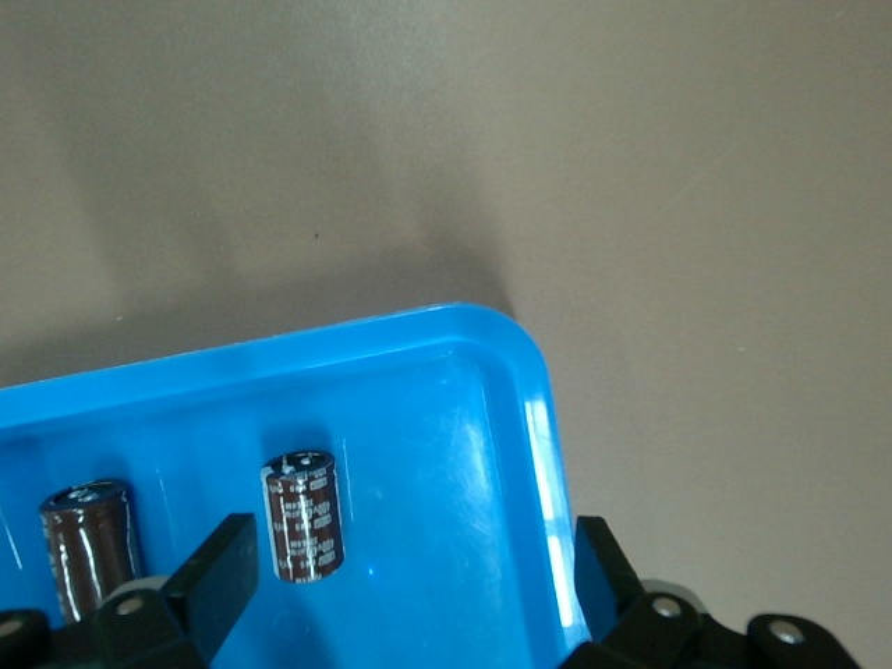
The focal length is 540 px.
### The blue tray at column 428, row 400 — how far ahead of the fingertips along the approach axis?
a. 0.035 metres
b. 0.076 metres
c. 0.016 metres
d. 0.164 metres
b

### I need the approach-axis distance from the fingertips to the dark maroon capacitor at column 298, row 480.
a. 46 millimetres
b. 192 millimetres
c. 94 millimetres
a

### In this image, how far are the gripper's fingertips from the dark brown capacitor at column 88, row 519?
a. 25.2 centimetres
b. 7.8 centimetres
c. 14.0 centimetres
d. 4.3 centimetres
c

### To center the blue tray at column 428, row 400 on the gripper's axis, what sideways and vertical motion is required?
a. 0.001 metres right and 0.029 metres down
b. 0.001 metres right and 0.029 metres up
b

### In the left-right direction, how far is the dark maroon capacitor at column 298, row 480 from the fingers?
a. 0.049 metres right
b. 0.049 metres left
b

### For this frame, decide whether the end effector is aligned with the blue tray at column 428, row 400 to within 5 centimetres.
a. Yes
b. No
a

